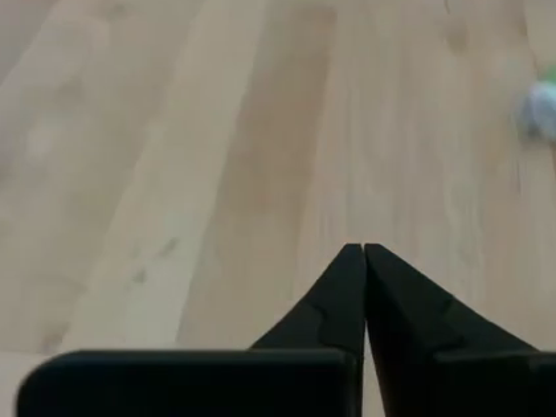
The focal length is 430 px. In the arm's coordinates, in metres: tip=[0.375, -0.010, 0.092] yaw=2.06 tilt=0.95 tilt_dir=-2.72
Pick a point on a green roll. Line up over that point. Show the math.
Green roll: pixel (555, 99)
Going straight down, the gripper lands at: (323, 346)
Error right in the image ≈ 0.125 m
Error up in the image ≈ 0.125 m
Image right, in the arm's axes = (cos(yaw), sin(yaw)) = (cos(2.06), sin(2.06)) = (-0.470, 0.883)
Image up, in the arm's axes = (-sin(yaw), cos(yaw)) = (-0.883, -0.470)
Move = error right × image right + error up × image up = 0.125 × (-0.470, 0.883) + 0.125 × (-0.883, -0.470) = (-0.169, 0.052) m
Target = tip + move = (0.375, -0.010) + (-0.169, 0.052) = (0.206, 0.042) m
Length of the move = √((-0.169)² + 0.052²) = 0.177 m
Lined up to begin with (within 0.02 m)? 0.177 ≥ 0.02, so no
